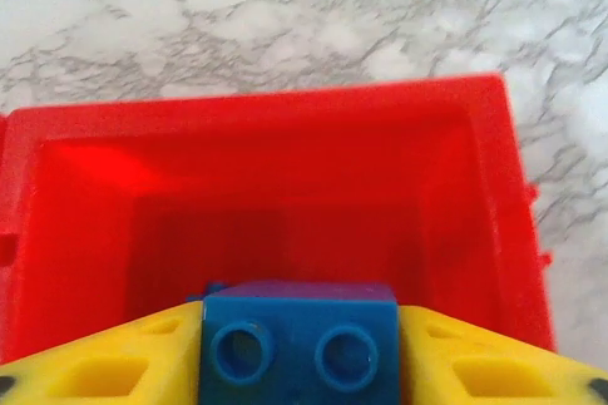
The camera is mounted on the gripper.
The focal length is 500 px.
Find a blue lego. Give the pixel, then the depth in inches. (298, 355), 3.1 inches
